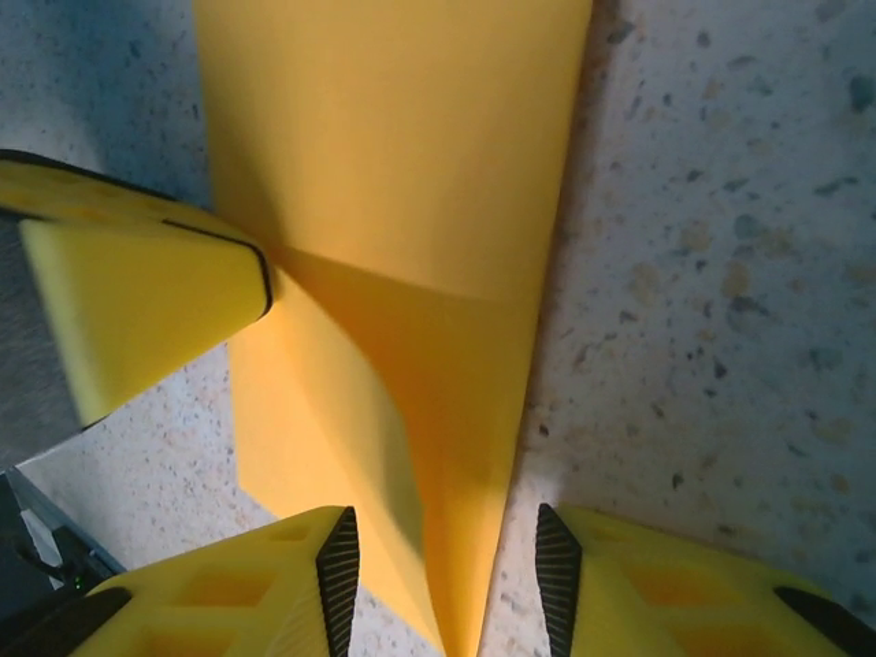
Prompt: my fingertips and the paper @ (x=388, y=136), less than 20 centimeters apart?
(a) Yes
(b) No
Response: a

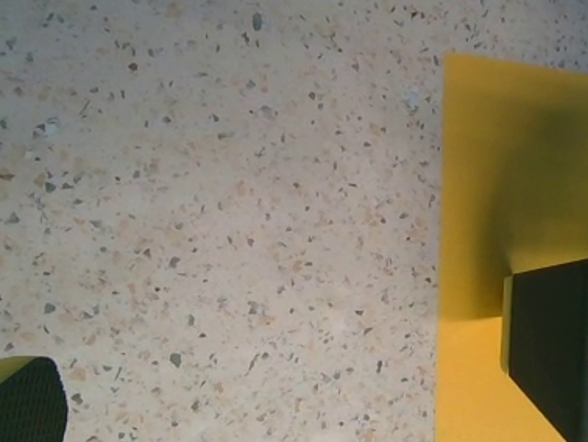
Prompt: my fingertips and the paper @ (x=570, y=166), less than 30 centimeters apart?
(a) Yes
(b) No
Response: a

